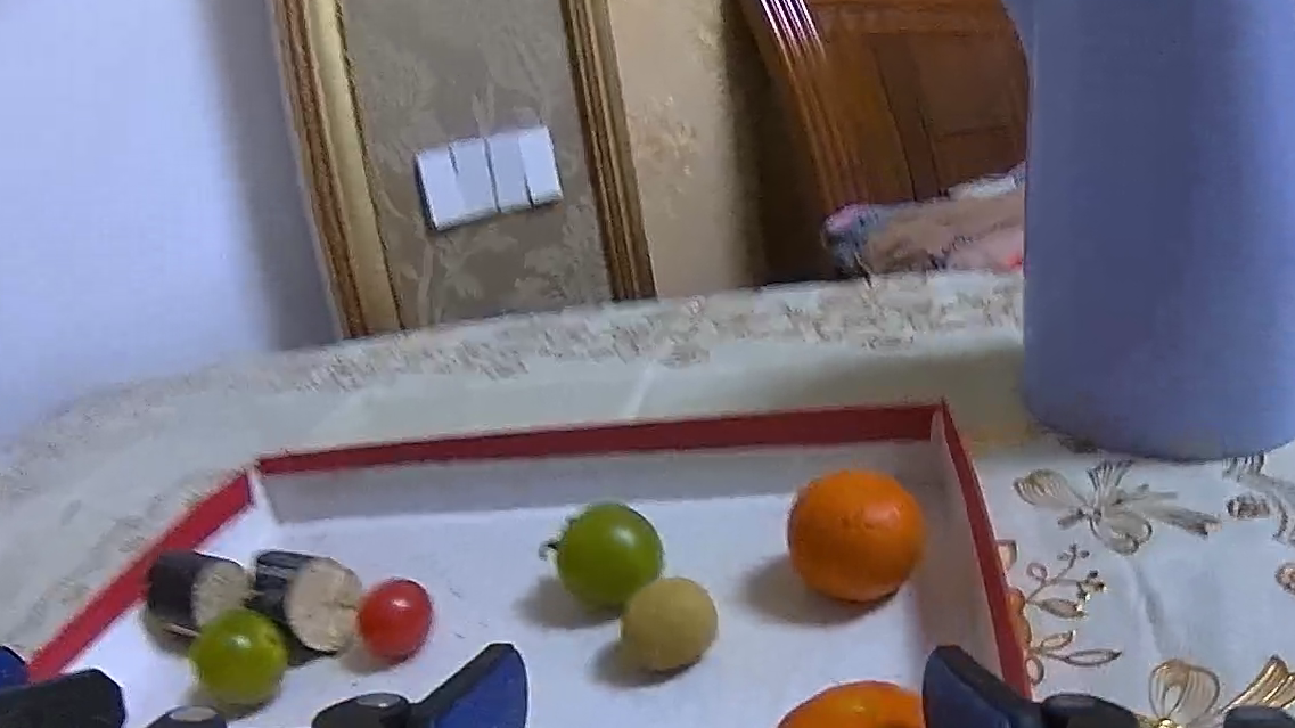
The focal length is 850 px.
### Which object is physically narrower, the orange at [852, 524] or the red tomato at [396, 612]?
(A) the orange
(B) the red tomato
(B) the red tomato

### Look at the red tomato at [396, 612]: is the orange at [852, 524] to its left or its right in the photo?
(A) right
(B) left
(A) right

### The red tomato at [396, 612] is where the green tomato at [606, 555] has to end up. Which way does it move, left or right?
(A) left
(B) right
(A) left

